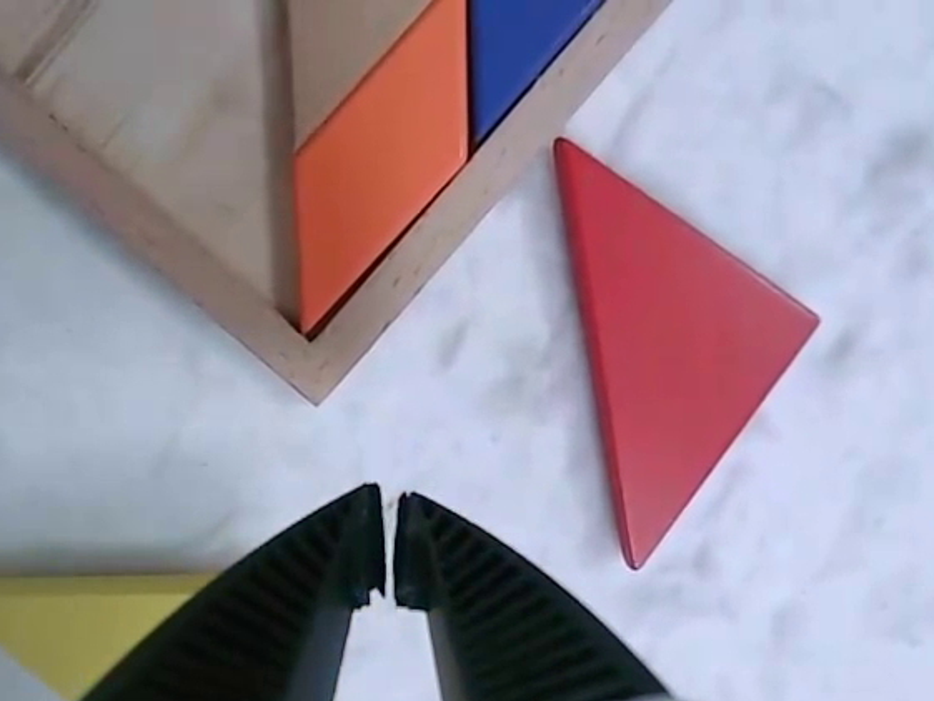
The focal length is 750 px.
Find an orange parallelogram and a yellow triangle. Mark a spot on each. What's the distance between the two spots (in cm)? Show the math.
Orange parallelogram: pixel (383, 154), depth ≈ 15.0 cm
Yellow triangle: pixel (65, 628), depth ≈ 17.0 cm
Difference across the image ≈ 12.4 cm
Depth difference = 17.0 − 15.0 = 2.0 cm
Total distance = √(difference across the image² + depth difference²) = √(12.4² + 2.0²) = 12.6 cm
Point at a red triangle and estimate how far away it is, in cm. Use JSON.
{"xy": [691, 337], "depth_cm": 16.4}
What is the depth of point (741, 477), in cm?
18.0
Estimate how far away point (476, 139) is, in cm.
15.2
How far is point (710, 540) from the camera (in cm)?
18.3
